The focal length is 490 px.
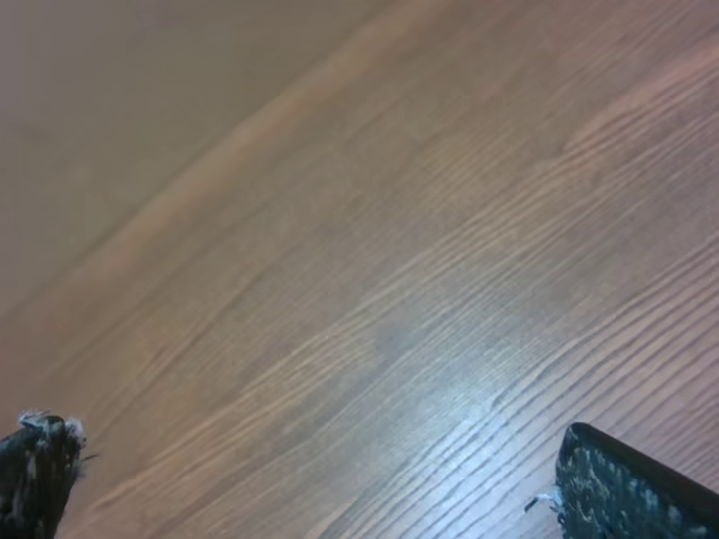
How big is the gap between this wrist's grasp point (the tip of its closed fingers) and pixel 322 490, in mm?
418

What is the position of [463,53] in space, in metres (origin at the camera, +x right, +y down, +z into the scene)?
(0.133, -0.280, 0.636)

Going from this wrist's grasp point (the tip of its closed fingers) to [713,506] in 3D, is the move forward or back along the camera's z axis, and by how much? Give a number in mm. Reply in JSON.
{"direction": "back", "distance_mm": 28}

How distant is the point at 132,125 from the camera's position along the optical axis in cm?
64.7

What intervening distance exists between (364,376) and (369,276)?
0.113m

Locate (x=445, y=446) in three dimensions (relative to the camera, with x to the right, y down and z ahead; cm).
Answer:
(7.8, 16.2, 44.9)

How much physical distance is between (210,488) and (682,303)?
1.599 ft

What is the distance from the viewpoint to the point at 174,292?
645 millimetres

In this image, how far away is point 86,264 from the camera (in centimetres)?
73.8

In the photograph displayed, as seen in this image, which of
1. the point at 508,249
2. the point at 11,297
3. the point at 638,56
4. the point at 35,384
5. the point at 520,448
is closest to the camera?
the point at 520,448

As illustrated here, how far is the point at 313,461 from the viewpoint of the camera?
0.484 m

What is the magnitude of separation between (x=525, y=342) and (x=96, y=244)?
2.110 ft

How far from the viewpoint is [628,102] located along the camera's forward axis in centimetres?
52.3

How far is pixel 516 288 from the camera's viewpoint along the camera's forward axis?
486 mm

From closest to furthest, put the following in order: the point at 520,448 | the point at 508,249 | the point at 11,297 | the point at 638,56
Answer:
the point at 520,448 < the point at 508,249 < the point at 638,56 < the point at 11,297

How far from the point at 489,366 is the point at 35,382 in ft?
2.077

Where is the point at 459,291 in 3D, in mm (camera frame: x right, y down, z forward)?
(101, 22, 505)

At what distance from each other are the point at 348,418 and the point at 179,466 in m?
0.210

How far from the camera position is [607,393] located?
1.387 feet

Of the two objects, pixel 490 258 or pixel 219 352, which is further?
pixel 219 352

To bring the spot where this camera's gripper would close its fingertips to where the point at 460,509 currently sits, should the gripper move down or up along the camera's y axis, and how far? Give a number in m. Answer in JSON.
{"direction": "down", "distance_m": 0.172}

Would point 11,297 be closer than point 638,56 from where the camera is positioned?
No

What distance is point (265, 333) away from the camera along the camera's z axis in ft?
1.862

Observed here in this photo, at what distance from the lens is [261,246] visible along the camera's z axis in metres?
0.624

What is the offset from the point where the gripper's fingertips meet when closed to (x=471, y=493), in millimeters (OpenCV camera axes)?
(103, 159, 332)

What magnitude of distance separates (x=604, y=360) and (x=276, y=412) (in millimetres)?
322
